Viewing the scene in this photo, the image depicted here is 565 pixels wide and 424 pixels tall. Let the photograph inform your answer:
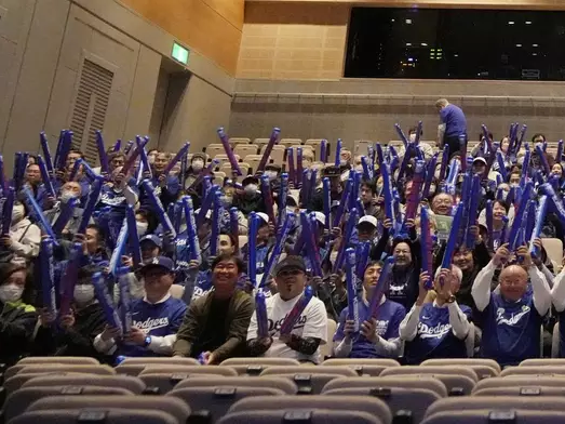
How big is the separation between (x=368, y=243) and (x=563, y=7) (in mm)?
10334

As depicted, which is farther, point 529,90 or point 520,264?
point 529,90

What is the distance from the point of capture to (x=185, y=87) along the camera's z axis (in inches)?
502

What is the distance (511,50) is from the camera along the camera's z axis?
1370 cm

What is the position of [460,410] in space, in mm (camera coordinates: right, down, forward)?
(523, 582, 2201)

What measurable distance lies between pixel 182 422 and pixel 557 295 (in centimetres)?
261

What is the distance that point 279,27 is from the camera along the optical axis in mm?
14377

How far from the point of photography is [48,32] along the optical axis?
9.64m

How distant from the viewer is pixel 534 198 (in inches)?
229

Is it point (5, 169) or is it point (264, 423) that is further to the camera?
point (5, 169)

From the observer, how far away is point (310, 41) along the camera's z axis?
14213 mm

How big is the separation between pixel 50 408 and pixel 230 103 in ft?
39.2

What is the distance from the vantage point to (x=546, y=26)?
13614mm

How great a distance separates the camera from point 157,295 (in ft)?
14.5

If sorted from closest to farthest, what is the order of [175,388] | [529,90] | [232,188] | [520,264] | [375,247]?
[175,388]
[520,264]
[375,247]
[232,188]
[529,90]

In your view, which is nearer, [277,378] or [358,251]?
[277,378]

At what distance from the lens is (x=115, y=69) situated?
10952 mm

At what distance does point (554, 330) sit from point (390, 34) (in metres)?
10.6

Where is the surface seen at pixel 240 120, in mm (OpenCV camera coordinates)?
(-788, -1708, 14081)

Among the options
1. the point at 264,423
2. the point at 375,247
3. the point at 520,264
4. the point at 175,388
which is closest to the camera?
the point at 264,423

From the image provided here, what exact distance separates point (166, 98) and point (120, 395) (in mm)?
10553

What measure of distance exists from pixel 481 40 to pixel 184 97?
18.3 feet

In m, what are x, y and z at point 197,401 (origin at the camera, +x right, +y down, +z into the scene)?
(-0.30, 0.66, 2.61)
